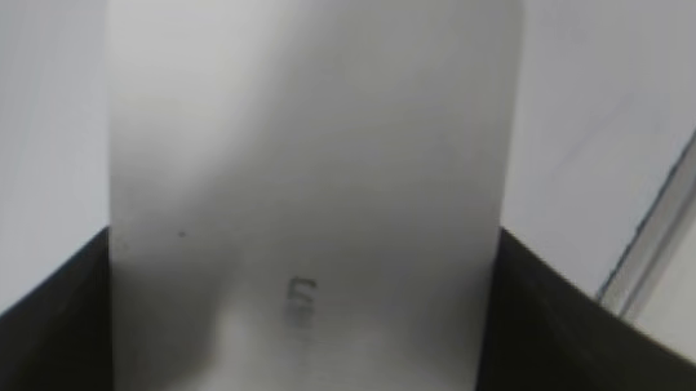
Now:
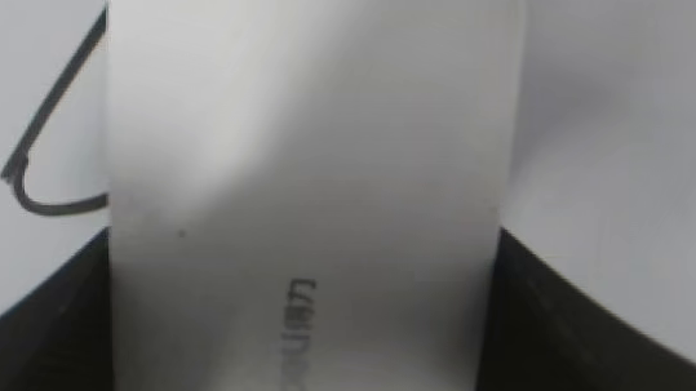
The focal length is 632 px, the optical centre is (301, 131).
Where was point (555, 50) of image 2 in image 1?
out of view
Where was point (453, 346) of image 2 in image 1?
moved
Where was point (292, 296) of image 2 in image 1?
moved
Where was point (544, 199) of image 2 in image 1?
out of view
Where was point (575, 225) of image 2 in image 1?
out of view
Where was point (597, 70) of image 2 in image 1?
out of view
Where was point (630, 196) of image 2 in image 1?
out of view
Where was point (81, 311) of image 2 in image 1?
on the gripper
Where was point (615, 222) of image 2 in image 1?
out of view
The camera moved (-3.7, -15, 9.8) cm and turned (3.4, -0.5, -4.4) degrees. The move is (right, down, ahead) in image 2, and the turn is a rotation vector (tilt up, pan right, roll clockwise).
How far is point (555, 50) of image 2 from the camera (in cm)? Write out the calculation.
In image 1: out of view, so can't triangulate
Estimated depth ≈ 15.8 cm
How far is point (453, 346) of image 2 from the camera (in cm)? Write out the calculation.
In image 1: it moved, so can't triangulate
Estimated depth ≈ 9.8 cm
